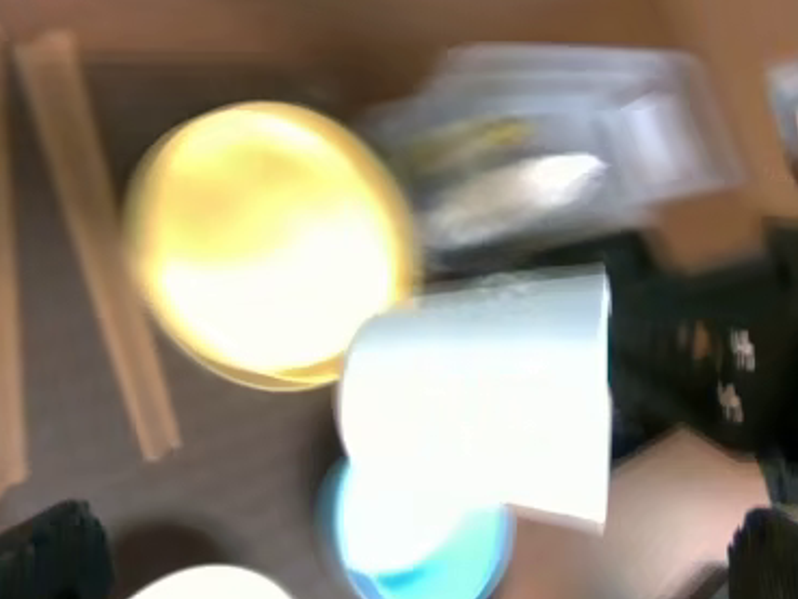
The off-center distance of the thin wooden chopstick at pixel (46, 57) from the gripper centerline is 9 inches to the left.
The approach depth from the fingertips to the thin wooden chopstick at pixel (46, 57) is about 14 inches.
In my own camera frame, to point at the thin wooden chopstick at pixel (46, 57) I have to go up.
